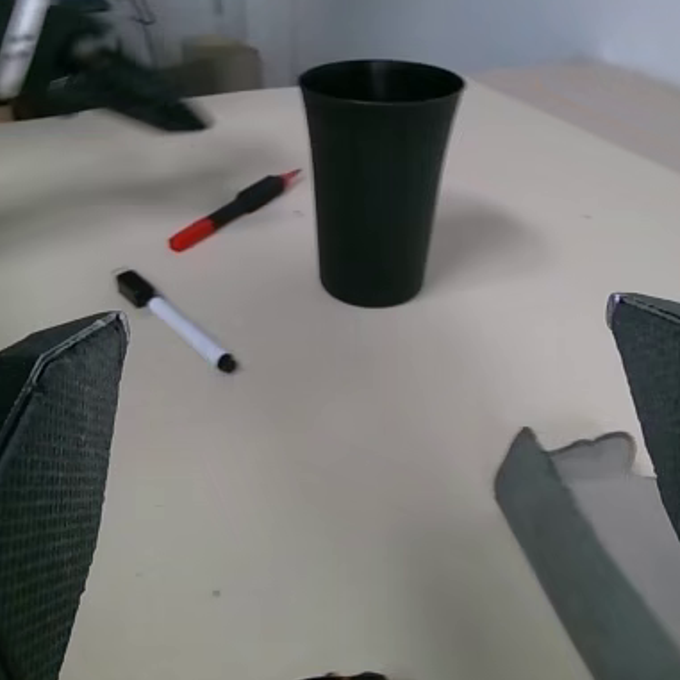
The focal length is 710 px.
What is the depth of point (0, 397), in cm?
7.0
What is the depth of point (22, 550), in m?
0.066
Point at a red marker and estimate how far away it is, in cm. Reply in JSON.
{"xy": [268, 188], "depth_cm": 49.9}
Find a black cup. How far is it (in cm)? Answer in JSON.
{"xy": [361, 193], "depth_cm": 35.1}
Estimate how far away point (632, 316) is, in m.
0.096
